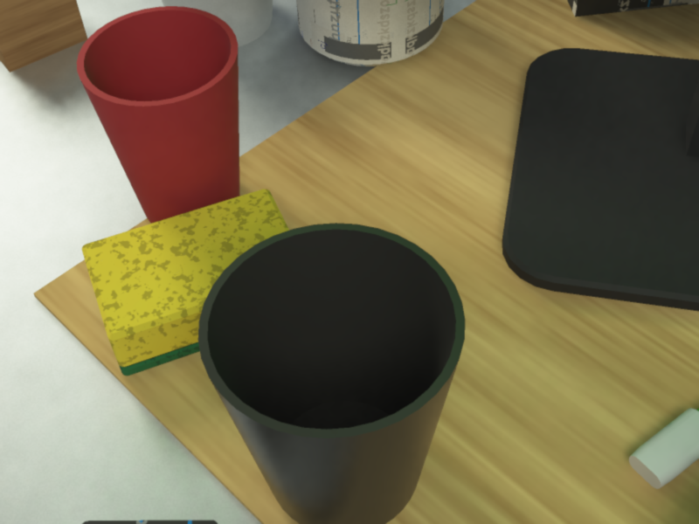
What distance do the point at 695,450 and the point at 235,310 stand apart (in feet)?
0.61

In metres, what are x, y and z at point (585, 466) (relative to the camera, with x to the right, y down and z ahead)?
(0.092, 0.080, 0.376)

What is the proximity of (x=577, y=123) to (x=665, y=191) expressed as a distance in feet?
0.20

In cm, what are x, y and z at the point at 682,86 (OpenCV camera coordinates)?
(17.5, -9.2, 50.6)

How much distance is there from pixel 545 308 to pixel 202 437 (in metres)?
0.16

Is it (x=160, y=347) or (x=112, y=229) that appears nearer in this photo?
(x=160, y=347)

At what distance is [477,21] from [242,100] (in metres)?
0.15

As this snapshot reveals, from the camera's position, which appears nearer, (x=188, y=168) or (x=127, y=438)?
(x=127, y=438)

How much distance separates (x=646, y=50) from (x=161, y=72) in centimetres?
27.3

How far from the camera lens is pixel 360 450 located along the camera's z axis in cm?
29.2

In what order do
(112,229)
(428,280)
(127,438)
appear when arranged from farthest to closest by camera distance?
(112,229) → (127,438) → (428,280)

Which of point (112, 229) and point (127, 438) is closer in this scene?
point (127, 438)

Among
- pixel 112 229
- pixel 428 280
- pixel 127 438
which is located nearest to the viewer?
pixel 428 280

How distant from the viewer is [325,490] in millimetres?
320

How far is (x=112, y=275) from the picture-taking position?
411mm

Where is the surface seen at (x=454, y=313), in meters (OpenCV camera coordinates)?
(0.034, 0.017, 0.309)

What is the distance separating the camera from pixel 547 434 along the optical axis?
38.6 centimetres

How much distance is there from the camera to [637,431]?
0.39 m

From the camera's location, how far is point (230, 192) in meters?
0.46

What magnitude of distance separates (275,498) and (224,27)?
0.20m

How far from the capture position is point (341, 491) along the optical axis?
32.0 centimetres

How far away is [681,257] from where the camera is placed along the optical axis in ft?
1.41

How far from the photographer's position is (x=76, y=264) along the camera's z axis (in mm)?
459
